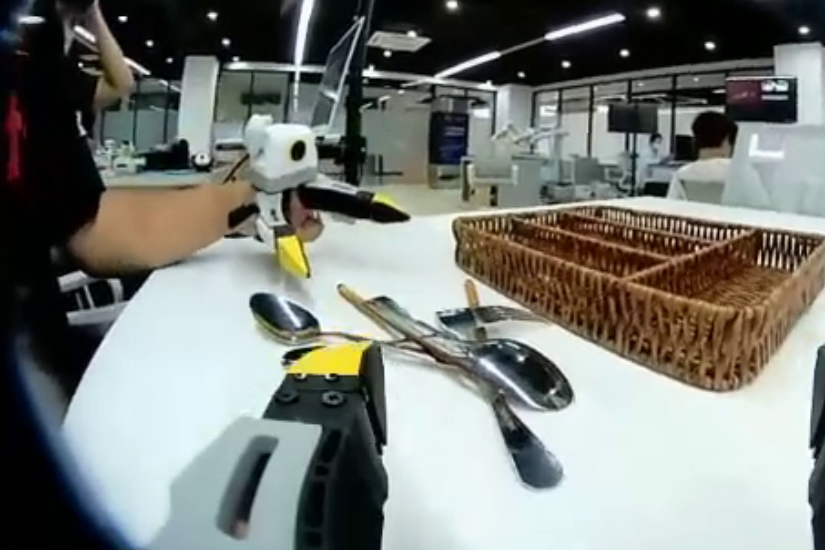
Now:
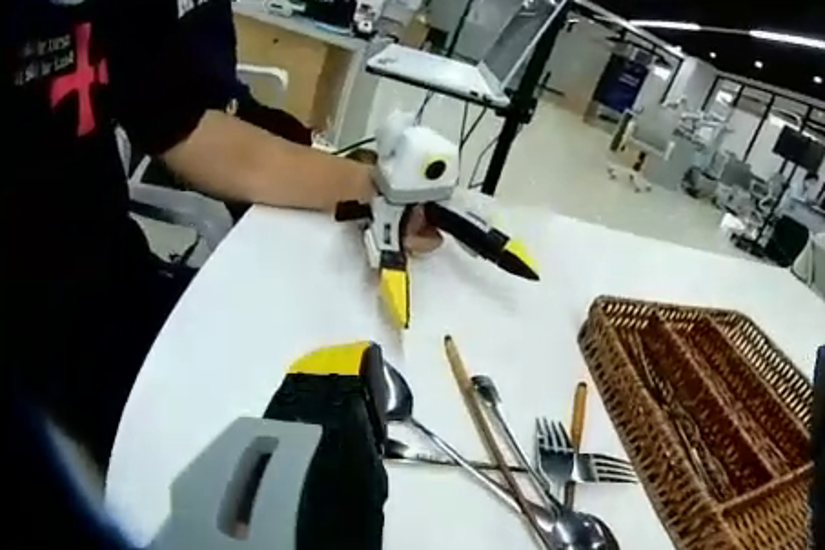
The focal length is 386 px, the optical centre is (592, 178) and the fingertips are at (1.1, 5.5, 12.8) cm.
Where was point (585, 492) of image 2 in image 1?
[495, 331]
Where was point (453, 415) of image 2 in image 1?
[358, 323]
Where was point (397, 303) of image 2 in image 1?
[296, 258]
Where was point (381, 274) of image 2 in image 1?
[277, 243]
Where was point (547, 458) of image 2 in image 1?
[450, 321]
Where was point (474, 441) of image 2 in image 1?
[381, 332]
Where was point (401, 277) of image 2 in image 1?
[295, 241]
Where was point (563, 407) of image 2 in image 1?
[458, 299]
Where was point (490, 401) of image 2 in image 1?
[389, 305]
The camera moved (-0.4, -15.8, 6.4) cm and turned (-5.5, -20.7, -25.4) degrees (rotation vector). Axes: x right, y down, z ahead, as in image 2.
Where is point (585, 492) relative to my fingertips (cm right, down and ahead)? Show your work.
Same point in image 1: (495, 331)
Lens distortion: too large to triangulate
Depth ~ 21.3 cm
Right of the camera ~ -0.5 cm
Down from the camera ~ 23.0 cm
From the fingertips = (right, down, depth) - fingertips = (-0.5, 23.0, 21.3) - (1.1, 5.5, 12.8) = (-1.6, 17.5, 8.5) cm
Between the fingers? no
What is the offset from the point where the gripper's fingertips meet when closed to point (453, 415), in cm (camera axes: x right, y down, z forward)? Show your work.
Same point in image 1: (358, 323)
Lens distortion: too large to triangulate
Depth ~ 24.3 cm
Right of the camera ~ -10.7 cm
Down from the camera ~ 18.3 cm
From the fingertips = (right, down, depth) - fingertips = (-10.7, 18.3, 24.3) - (1.1, 5.5, 12.8) = (-11.8, 12.8, 11.5) cm
Between the fingers? no
